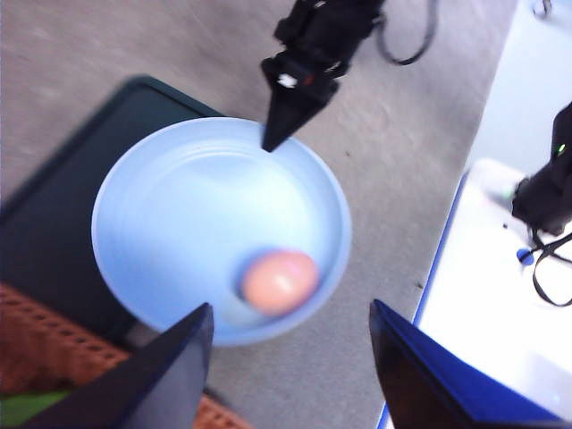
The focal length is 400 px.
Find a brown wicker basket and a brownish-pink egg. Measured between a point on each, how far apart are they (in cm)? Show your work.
Brown wicker basket: at (48, 353), depth ≈ 30.5 cm
Brownish-pink egg: at (281, 279), depth ≈ 30.8 cm
Difference across the image ≈ 18.2 cm
Depth difference = 30.8 - 30.5 = 0.3 cm
Total distance = √(difference across the image² + depth difference²) = √(18.2² + 0.3²) = 18.2 cm
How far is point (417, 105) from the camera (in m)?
0.530
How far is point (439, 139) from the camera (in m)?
0.509
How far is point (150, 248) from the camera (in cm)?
32.7
